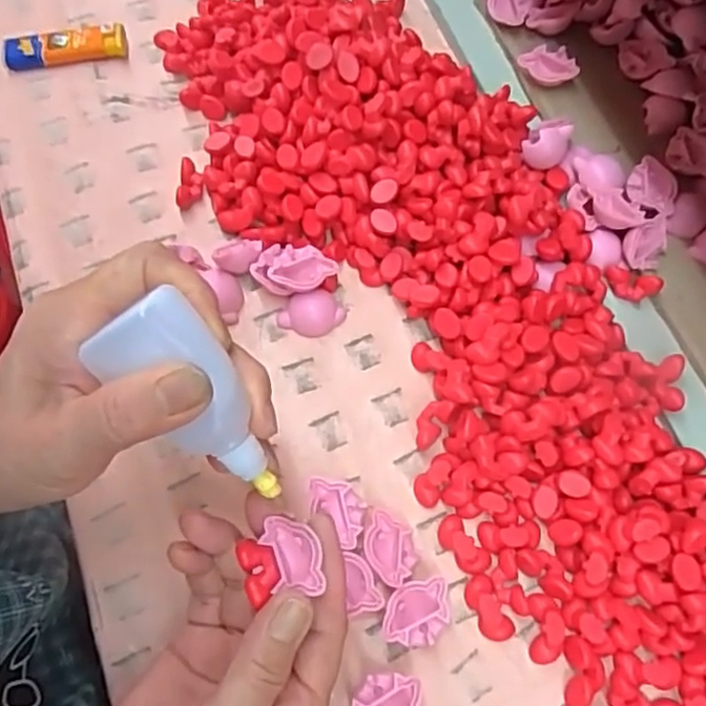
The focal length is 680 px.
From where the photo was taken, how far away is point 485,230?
385mm

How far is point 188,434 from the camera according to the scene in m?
0.251

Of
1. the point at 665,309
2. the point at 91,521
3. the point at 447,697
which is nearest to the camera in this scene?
the point at 447,697

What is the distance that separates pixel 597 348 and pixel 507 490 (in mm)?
94

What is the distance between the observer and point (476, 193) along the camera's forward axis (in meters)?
0.393

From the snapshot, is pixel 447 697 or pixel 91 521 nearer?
pixel 447 697

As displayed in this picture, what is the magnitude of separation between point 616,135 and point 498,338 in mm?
192

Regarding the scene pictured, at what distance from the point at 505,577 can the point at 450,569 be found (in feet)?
0.091

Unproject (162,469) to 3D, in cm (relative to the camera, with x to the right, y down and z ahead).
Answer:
(-10.1, 6.1, 36.4)

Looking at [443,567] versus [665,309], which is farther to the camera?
[665,309]

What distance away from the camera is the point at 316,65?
398mm

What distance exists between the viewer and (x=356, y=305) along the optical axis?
402 millimetres

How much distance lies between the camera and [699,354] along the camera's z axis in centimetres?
38.2

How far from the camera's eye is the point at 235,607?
30.6cm

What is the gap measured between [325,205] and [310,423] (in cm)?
12.6

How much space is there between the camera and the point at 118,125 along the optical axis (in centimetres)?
44.5

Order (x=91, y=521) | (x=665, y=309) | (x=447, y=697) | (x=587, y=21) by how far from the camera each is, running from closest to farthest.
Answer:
(x=447, y=697)
(x=91, y=521)
(x=665, y=309)
(x=587, y=21)

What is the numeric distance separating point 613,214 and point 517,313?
8.2 cm

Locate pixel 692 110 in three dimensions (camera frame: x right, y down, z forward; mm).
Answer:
(217, -154, 429)

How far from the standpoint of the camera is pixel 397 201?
15.84 inches

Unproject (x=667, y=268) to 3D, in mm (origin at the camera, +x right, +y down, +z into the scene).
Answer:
(187, -50, 401)

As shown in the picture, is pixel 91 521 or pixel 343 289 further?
pixel 343 289

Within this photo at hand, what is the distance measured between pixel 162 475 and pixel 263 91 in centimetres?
23.8
